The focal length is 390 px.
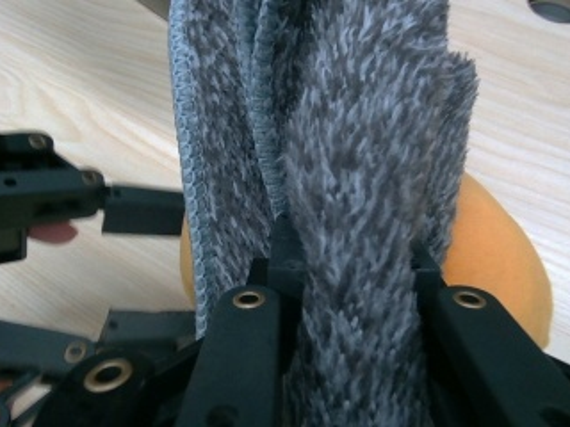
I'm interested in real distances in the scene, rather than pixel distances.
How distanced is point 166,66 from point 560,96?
28.2 cm

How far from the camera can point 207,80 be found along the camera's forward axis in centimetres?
10.0

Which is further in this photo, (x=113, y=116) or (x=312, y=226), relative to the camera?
(x=113, y=116)

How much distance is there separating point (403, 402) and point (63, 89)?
329mm

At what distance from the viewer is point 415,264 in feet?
0.26

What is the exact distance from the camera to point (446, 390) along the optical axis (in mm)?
65

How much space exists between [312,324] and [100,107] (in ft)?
0.91

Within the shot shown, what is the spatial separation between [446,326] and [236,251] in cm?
5.5

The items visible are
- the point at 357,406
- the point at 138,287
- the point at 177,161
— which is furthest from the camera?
the point at 177,161

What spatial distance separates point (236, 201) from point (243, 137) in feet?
0.06

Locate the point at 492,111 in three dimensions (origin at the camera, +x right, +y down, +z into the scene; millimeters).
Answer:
(138, -68, 249)

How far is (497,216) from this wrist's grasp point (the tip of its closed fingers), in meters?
0.06

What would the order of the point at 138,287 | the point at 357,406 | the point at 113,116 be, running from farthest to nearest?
the point at 113,116 → the point at 138,287 → the point at 357,406

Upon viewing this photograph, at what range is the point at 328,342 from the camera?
6.9cm

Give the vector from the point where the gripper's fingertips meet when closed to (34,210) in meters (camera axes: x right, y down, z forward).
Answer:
(-0.100, -0.007, 0.025)

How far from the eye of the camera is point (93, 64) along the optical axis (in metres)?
0.31

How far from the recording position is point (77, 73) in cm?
30.9

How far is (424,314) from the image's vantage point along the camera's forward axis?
74mm

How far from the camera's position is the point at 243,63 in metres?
0.09

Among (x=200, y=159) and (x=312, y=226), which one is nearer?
(x=312, y=226)

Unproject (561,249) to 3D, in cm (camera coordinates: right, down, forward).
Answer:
(15.2, 2.0, 20.4)

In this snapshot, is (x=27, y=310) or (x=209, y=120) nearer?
(x=209, y=120)

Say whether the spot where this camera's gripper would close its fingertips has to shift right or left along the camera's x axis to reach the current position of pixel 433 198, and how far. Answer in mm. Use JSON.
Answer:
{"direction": "right", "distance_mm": 24}

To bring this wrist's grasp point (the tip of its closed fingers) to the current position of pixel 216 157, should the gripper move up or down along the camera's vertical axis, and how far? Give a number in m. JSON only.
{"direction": "up", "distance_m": 0.021}

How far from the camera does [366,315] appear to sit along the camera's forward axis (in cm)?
6.8

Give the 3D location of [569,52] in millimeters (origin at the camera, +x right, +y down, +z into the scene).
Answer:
(203, -115, 264)

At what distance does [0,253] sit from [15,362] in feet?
0.21
